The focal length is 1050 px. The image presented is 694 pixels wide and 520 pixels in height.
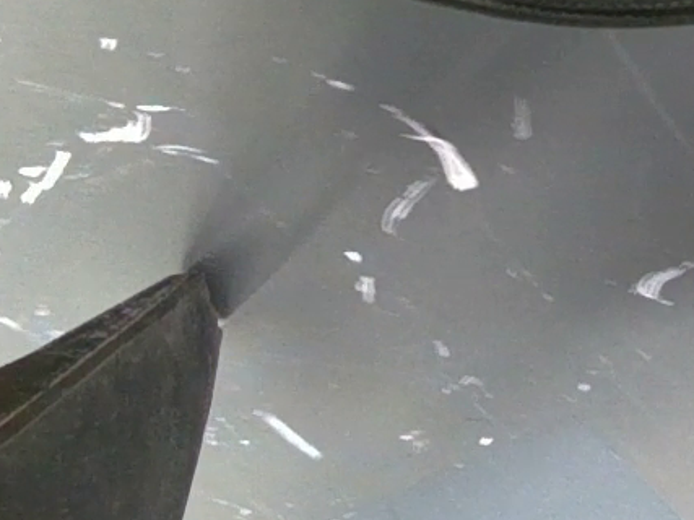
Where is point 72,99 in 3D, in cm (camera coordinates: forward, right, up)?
(13.9, -3.5, 2.1)

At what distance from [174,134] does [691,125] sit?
68 millimetres

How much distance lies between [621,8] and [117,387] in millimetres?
71

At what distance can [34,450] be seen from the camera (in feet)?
0.323

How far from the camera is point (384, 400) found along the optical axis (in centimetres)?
17.1

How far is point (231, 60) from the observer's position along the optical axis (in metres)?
0.133

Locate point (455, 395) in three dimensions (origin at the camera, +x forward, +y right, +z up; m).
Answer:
(0.169, 0.018, -0.021)

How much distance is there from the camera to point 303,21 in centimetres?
12.7

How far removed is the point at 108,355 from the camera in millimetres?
115

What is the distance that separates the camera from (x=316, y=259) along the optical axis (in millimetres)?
153

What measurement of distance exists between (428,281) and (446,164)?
0.021 meters

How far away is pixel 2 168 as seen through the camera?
0.148 metres

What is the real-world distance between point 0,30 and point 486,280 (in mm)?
72

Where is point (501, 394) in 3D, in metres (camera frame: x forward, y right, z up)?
(0.167, 0.025, -0.021)

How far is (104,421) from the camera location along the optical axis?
114 millimetres

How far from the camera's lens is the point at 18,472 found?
0.095 metres

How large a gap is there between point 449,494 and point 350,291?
50 millimetres
